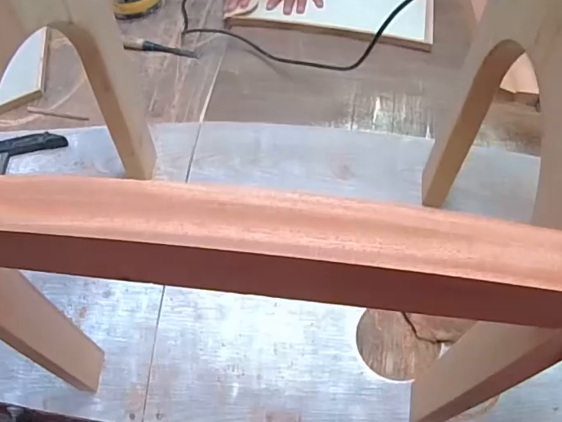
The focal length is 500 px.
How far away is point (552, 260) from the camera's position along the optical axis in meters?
0.21

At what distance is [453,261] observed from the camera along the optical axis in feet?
0.69

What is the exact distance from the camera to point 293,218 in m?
0.22

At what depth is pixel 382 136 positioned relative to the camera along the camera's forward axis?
79.6 cm

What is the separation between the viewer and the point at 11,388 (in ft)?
1.94

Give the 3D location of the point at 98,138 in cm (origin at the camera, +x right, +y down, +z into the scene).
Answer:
(-30.7, -13.1, 81.0)

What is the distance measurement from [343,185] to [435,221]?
52.0 cm

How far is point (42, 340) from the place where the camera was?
436mm

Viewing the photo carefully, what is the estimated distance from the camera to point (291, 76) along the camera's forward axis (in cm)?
87.7

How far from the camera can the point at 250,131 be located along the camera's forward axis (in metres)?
0.79

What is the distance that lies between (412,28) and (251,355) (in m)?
0.70

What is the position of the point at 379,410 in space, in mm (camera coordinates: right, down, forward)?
(118, 238, 563)

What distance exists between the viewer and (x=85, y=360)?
21.16 inches

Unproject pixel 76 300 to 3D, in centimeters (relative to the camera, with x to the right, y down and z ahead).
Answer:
(-28.5, 11.5, 64.9)
